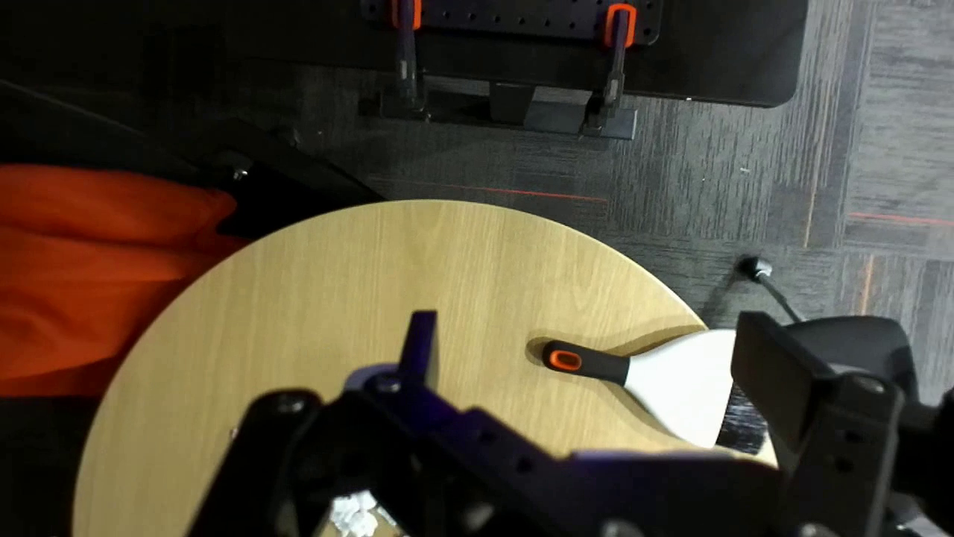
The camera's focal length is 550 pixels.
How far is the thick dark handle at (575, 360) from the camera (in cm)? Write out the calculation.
Actual size ≈ 10.3 cm
Opposite edges: (543, 352), (627, 373)
Size in the image = √((627 − 543)² + (373 − 352)²) = 87 px
Distance = focal length × actual size / size in the image = 550 × 10.3 / 87 = 65.1 cm
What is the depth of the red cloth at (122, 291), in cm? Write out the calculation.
Actual size ≈ 23.1 cm
Opposite edges: (122, 171), (122, 357)
Size in the image = 357 − 171 = 186 px
Distance = focal length × actual size / size in the image = 550 × 23.1 / 186 = 68.3 cm
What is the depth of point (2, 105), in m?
0.493
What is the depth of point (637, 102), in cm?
140.7
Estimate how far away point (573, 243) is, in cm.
67.0
